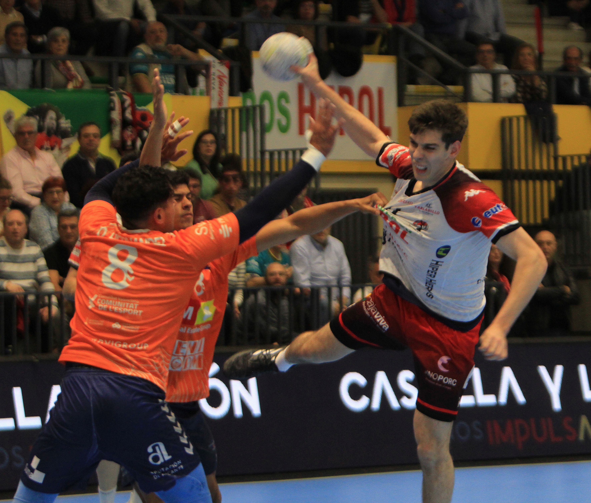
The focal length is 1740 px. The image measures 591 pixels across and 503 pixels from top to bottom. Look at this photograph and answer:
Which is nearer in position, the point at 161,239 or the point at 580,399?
the point at 161,239

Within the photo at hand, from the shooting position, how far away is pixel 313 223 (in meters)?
8.45

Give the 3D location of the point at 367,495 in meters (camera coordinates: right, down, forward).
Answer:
(0.54, 1.83, 13.04)

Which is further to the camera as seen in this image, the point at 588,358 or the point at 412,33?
the point at 412,33

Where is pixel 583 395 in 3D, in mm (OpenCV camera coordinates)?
(2655, 1329, 16047)

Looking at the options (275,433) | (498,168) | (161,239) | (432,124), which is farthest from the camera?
(498,168)

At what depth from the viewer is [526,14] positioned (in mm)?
30016

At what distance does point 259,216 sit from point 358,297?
802 cm

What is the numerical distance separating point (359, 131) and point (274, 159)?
39.5 feet

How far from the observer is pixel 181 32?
70.7 ft

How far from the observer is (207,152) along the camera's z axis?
17.1 m

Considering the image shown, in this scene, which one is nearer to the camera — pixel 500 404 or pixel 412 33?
pixel 500 404

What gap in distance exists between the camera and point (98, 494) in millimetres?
13086

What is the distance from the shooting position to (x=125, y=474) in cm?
833

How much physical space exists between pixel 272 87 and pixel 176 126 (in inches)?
532

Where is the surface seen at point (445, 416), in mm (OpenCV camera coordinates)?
(818, 898, 9469)

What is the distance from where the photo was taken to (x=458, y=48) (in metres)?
25.1

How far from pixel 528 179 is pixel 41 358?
11.2 metres

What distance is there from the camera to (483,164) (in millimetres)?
23531

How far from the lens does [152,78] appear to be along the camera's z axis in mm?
19031

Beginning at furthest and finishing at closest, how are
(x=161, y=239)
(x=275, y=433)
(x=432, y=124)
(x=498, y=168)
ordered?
(x=498, y=168) > (x=275, y=433) > (x=432, y=124) > (x=161, y=239)

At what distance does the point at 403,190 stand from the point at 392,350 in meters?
5.24

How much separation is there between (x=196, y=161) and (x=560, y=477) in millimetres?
5122
